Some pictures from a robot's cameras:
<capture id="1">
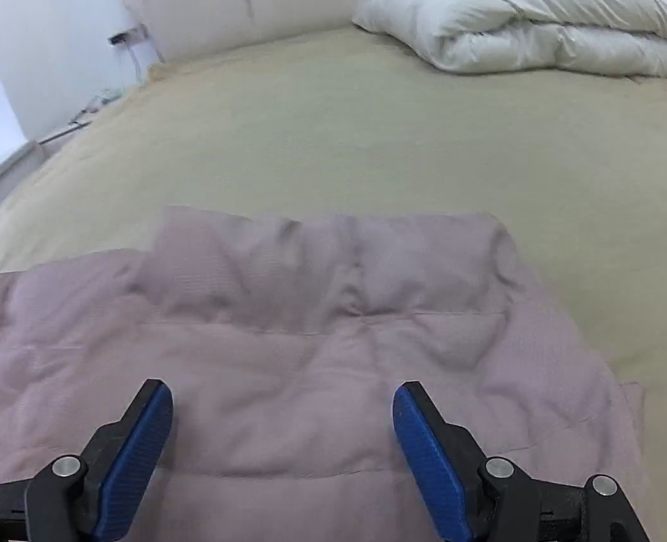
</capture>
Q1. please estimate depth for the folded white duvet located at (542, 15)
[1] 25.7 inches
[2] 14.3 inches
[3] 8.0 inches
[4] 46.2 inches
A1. [1] 25.7 inches

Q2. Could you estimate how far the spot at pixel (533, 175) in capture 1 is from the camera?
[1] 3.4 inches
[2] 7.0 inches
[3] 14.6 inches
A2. [3] 14.6 inches

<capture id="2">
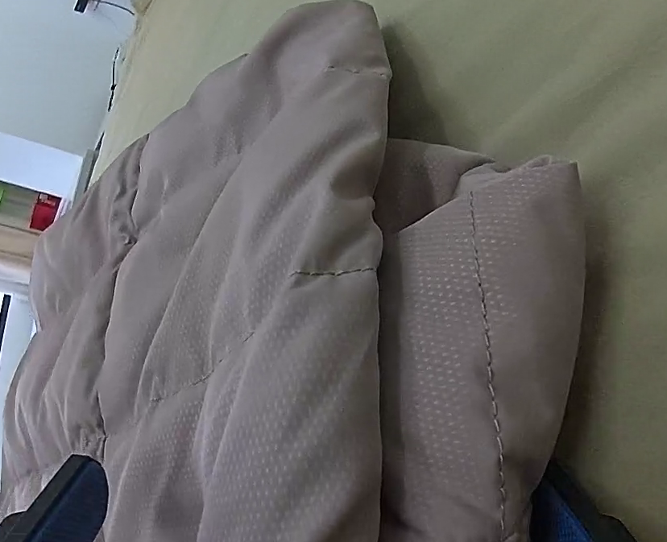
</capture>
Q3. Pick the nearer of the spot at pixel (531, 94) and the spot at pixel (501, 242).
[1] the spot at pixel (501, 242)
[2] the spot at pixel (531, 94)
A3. [1] the spot at pixel (501, 242)

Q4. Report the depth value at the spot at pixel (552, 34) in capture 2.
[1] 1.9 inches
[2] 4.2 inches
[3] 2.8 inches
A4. [2] 4.2 inches

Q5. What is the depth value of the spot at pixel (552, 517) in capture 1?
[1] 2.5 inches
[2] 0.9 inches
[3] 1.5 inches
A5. [1] 2.5 inches

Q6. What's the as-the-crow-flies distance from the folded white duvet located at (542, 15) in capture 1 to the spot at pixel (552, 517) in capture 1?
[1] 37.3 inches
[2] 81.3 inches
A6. [1] 37.3 inches

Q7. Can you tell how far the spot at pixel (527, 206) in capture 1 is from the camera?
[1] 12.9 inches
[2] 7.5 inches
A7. [1] 12.9 inches

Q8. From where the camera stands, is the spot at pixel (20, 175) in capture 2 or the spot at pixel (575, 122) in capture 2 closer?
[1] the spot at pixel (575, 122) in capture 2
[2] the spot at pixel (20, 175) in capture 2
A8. [1] the spot at pixel (575, 122) in capture 2

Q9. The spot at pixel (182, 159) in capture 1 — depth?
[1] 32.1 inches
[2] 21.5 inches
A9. [2] 21.5 inches

